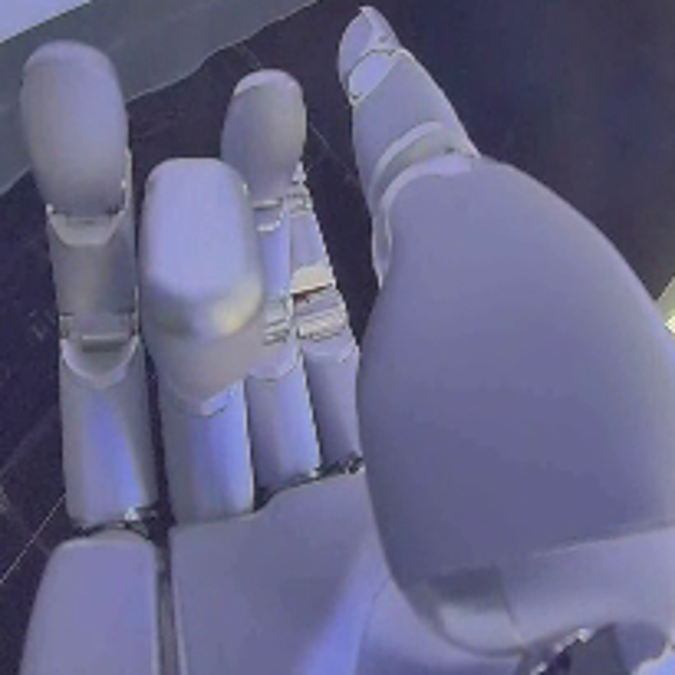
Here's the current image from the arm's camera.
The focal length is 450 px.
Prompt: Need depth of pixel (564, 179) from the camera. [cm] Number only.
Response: 90.5

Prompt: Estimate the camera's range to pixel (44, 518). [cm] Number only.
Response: 64.2

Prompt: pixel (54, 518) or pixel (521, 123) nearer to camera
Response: pixel (54, 518)

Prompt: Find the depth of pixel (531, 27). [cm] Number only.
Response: 74.8

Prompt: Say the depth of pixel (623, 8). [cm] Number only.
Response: 65.4

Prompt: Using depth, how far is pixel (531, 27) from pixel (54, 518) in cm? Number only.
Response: 114.2

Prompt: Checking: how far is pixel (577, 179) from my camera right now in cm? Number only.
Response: 89.5

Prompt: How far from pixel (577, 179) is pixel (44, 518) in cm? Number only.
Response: 118.2

